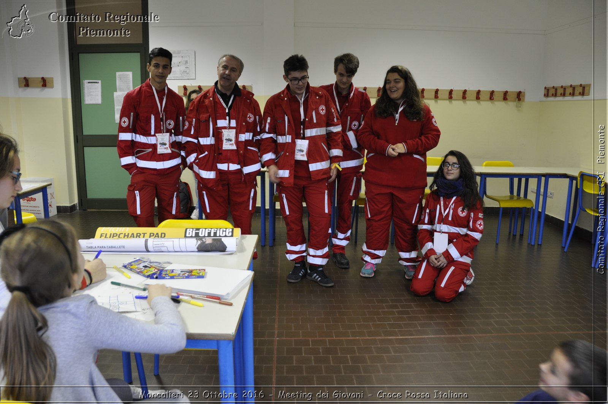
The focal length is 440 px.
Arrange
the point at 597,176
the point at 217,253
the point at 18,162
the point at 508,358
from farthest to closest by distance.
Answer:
the point at 597,176
the point at 508,358
the point at 217,253
the point at 18,162

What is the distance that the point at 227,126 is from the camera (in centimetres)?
334

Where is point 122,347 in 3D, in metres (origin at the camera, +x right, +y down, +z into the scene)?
(-0.46, 0.37, 1.10)

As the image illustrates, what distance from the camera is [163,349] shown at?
45.4 inches

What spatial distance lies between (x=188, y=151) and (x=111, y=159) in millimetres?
3022

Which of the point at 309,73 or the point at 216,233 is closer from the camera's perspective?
the point at 216,233

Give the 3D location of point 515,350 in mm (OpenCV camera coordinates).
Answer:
(1237, 869, 2559)

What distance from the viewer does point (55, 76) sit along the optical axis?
219 inches

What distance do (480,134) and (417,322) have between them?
3.95m

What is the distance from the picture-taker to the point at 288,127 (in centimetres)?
333

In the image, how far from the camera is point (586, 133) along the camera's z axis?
496 centimetres

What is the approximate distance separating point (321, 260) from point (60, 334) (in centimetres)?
263

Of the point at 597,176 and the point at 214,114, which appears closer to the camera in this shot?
the point at 214,114

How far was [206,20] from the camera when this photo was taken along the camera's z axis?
5543 millimetres

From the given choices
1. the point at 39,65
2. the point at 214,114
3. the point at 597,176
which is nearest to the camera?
the point at 214,114

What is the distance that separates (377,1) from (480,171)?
2607 millimetres

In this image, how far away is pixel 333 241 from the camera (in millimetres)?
4082

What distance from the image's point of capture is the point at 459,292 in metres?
3.40

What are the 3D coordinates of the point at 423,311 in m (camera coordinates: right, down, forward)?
(0.84, 0.77, 3.07)

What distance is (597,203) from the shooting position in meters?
4.32

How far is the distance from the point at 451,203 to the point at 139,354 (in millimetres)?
2350

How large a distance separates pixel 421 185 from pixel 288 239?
1155mm
